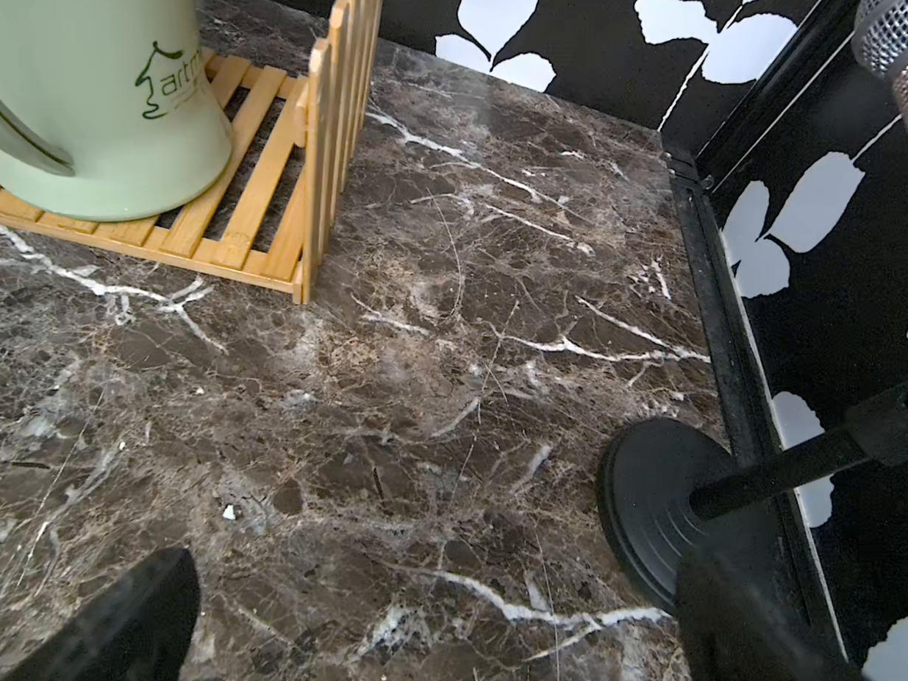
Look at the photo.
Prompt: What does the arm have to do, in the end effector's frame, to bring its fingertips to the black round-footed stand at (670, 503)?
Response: Right 14.2 centimeters / down 15.3 centimeters / forward 14.9 centimeters.

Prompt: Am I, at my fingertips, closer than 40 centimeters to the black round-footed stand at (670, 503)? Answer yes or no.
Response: Yes.

